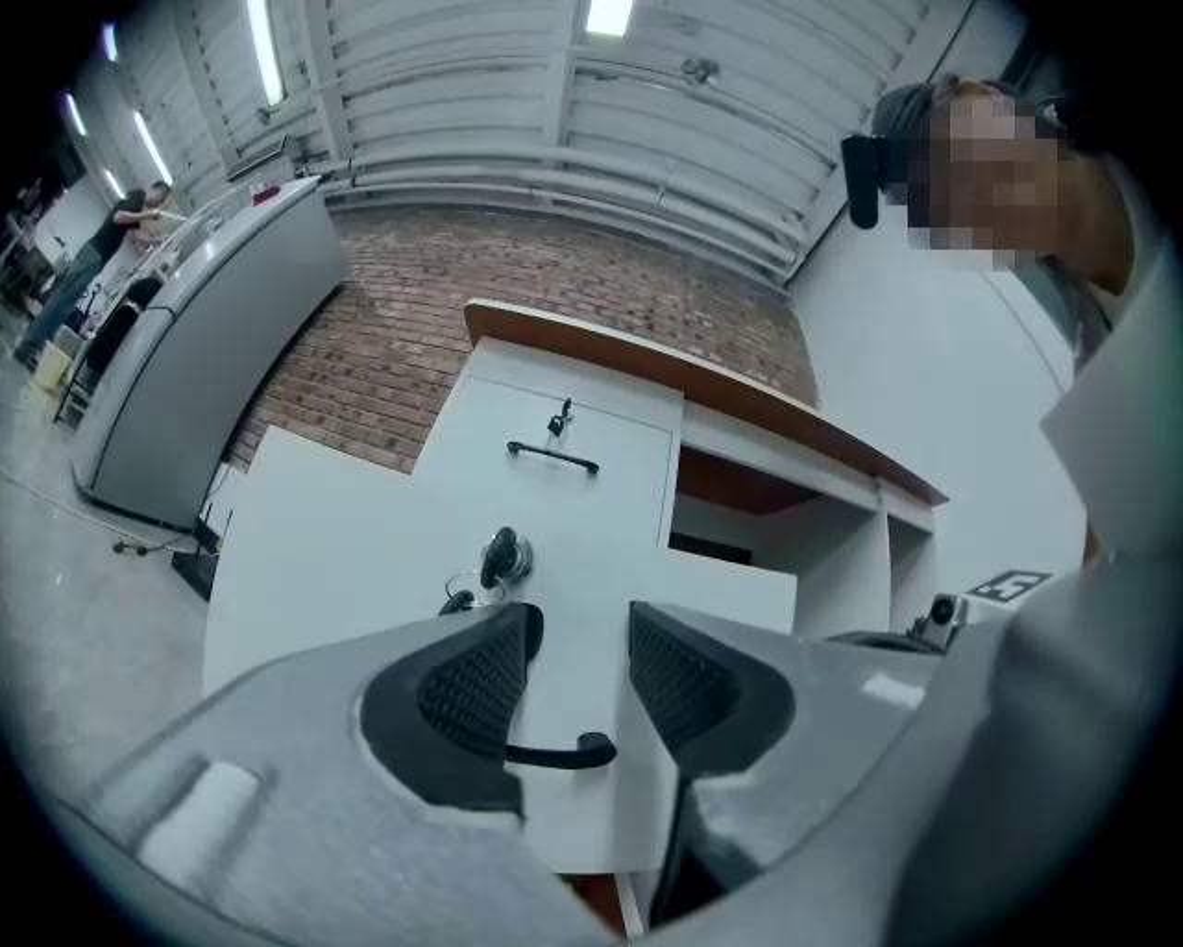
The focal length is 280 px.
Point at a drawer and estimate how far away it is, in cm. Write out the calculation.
Location: (621, 502)
Endpoints: (433, 430), (666, 488)
Size in the image = sqrt((666 - 433)^2 + (488 - 430)^2) = 240 px
Real size: about 31.3 cm
Depth = focal length * real size / size in the image = 280 * 31.3 / 240 = 36.5 cm
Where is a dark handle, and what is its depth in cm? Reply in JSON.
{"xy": [514, 444], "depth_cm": 33.1}
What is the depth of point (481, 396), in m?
0.363
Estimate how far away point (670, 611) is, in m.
0.086
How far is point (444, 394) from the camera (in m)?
0.961
